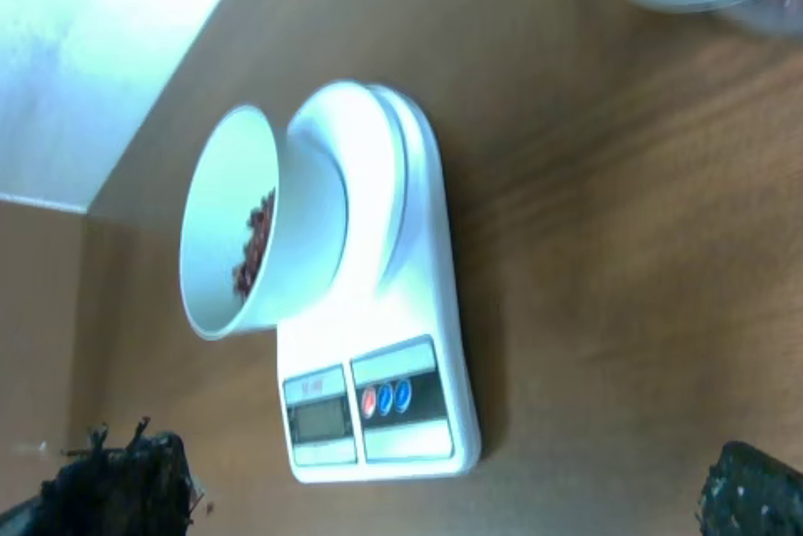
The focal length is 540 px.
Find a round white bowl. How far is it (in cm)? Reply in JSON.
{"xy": [254, 161], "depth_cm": 32.6}
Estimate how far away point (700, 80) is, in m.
0.199
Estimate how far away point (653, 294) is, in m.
0.201
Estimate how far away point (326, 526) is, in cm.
32.8
